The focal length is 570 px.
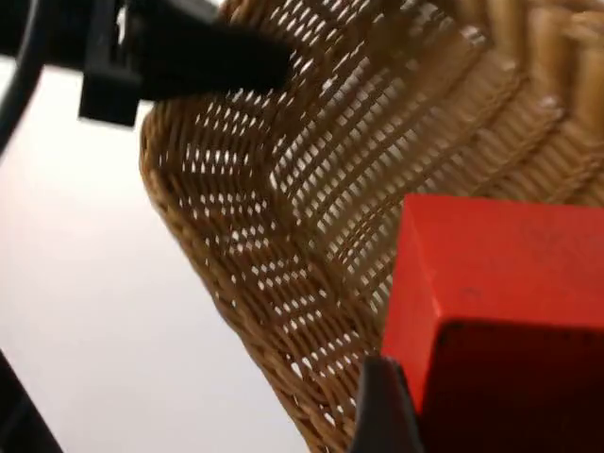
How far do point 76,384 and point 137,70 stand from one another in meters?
0.340

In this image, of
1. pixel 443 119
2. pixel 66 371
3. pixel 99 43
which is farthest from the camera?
pixel 66 371

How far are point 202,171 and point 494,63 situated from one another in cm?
14.9

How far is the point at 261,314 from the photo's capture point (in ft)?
0.864

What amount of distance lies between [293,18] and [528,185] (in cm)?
13.6

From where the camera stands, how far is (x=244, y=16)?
10.68 inches

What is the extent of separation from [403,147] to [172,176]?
0.116 meters

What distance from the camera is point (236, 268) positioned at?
27.7 cm

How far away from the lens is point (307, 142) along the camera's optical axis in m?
0.315

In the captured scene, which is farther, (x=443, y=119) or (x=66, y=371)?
(x=66, y=371)

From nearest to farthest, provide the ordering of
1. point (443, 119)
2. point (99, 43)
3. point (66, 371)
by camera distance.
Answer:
point (99, 43)
point (443, 119)
point (66, 371)

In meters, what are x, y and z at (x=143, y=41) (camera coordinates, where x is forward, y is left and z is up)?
(0.232, 0.063, 0.081)

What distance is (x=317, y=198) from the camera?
0.312 meters

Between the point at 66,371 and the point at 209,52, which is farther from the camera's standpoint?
the point at 66,371

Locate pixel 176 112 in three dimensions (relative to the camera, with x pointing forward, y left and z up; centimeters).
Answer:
(28.2, 6.1, 6.4)

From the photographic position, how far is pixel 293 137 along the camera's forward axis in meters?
0.317

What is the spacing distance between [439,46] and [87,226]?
35.3cm

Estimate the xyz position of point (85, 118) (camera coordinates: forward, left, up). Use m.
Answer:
(0.207, 0.077, 0.045)

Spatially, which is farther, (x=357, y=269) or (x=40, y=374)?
(x=40, y=374)

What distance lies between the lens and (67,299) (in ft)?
1.672

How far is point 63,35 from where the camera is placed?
217 millimetres

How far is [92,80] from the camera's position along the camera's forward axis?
200mm

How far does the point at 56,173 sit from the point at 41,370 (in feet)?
0.588
